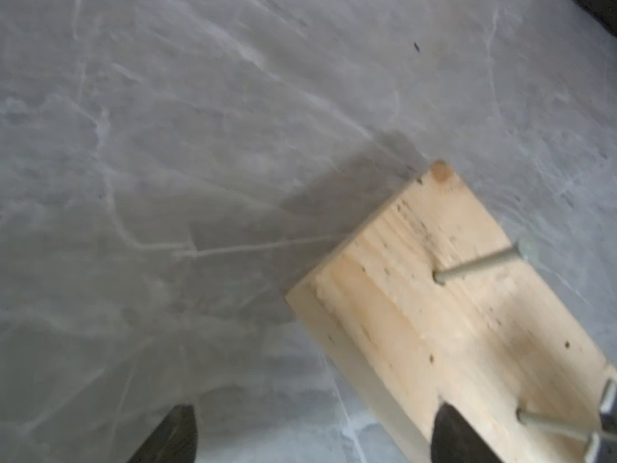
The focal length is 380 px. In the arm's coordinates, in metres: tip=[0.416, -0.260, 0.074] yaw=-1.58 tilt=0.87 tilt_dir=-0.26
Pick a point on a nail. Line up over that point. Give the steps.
Nail: at (575, 432)
Going straight down, the gripper lands at: (269, 409)
Offset right in the picture ≈ 0.083 m
Offset up in the picture ≈ -0.003 m
Picture right, in the arm's axes = (cos(yaw), sin(yaw)) = (cos(-1.58), sin(-1.58)) = (-0.009, -1.000)
Picture up, in the arm's axes = (-sin(yaw), cos(yaw)) = (1.000, -0.009)
Move = offset right * picture right + offset up * picture up = 0.083 * (-0.009, -1.000) + (-0.003) * (1.000, -0.009) = (-0.004, -0.083) m
New position = tip + move = (0.416, -0.260) + (-0.004, -0.083) = (0.412, -0.343) m
Distance to move = sqrt((-0.004)^2 + (-0.083)^2) = 0.083 m
Lined up to begin with (within 0.02 m)? 0.083 >= 0.02, so no
